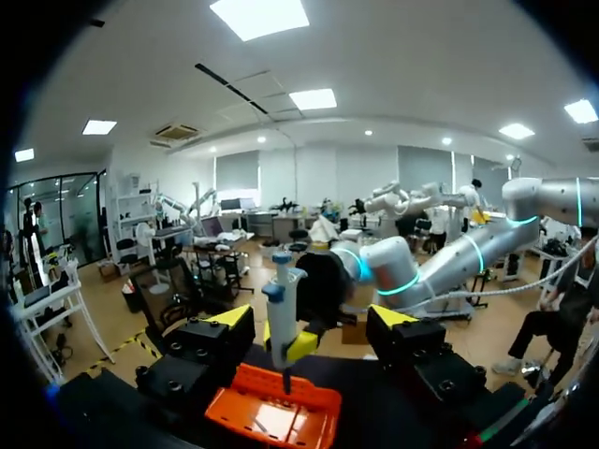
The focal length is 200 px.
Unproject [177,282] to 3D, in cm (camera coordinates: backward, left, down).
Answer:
(-102.3, 82.6, 30.6)

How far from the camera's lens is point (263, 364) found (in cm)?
44.6

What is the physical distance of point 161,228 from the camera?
3.682 m

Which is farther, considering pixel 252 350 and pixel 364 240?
pixel 364 240

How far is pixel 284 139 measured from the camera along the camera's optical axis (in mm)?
4252

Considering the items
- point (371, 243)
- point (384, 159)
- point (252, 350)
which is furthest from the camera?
point (384, 159)

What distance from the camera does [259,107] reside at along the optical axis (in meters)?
2.568

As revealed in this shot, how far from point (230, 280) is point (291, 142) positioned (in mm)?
3555

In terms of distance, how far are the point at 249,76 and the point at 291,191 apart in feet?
11.571

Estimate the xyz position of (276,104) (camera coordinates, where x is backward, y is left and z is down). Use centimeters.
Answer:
(-254.7, 49.7, -199.3)

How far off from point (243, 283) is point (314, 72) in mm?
2843

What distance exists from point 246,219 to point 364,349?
15.198 ft

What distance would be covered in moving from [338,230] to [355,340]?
109.2 cm

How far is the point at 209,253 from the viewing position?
61.71 inches

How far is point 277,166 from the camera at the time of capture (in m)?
5.071

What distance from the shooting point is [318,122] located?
3141 mm

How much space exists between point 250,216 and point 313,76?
4103mm

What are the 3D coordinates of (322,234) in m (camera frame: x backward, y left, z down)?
(-1.659, -0.112, 0.001)

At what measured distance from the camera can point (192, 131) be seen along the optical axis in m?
3.005

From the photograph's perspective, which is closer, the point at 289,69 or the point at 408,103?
the point at 289,69

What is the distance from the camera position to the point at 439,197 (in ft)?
3.775

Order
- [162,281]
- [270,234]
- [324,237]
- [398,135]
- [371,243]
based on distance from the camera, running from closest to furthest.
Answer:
[162,281] → [371,243] → [324,237] → [398,135] → [270,234]

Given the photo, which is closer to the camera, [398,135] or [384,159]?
[398,135]
